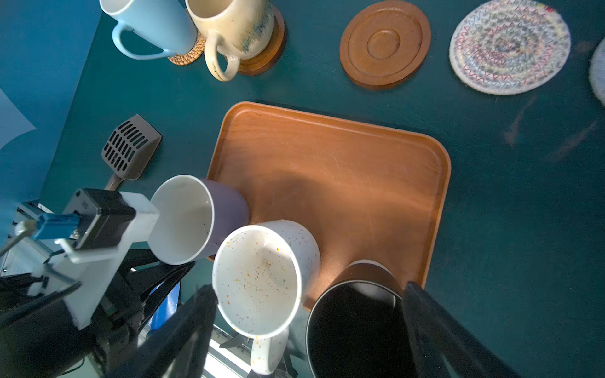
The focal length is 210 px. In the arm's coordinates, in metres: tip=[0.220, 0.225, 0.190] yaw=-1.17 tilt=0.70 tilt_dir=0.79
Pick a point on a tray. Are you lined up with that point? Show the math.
Tray: pixel (351, 179)
Where the gripper would land, going straight down: (345, 243)
Error right in the picture ≈ 0.010 m
Error up in the picture ≈ 0.075 m
Picture right, in the arm's axes = (cos(yaw), sin(yaw)) = (cos(-1.17), sin(-1.17)) = (0.390, -0.921)
Picture up, in the arm's axes = (-sin(yaw), cos(yaw)) = (0.921, 0.390)
Move = error right · picture right + error up · picture up = 0.010 · (0.390, -0.921) + 0.075 · (0.921, 0.390) = (0.073, 0.020) m
Target = tip + move = (0.220, 0.225) + (0.073, 0.020) = (0.293, 0.245) m
Distance to move = √(0.073² + 0.020²) = 0.076 m
Lined up (within 0.02 m)? 0.076 ≥ 0.02, so no
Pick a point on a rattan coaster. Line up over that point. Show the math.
Rattan coaster: pixel (183, 59)
Where the gripper would land, going straight down: (345, 243)
Error right in the picture ≈ -0.276 m
Error up in the picture ≈ 0.291 m
Picture right, in the arm's axes = (cos(yaw), sin(yaw)) = (cos(-1.17), sin(-1.17)) = (0.390, -0.921)
Picture up, in the arm's axes = (-sin(yaw), cos(yaw)) = (0.921, 0.390)
Move = error right · picture right + error up · picture up = -0.276 · (0.390, -0.921) + 0.291 · (0.921, 0.390) = (0.160, 0.368) m
Target = tip + move = (0.220, 0.225) + (0.160, 0.368) = (0.380, 0.593) m
Distance to move = √(0.160² + 0.368²) = 0.401 m
Lined up to begin with (within 0.02 m)? 0.401 ≥ 0.02, so no
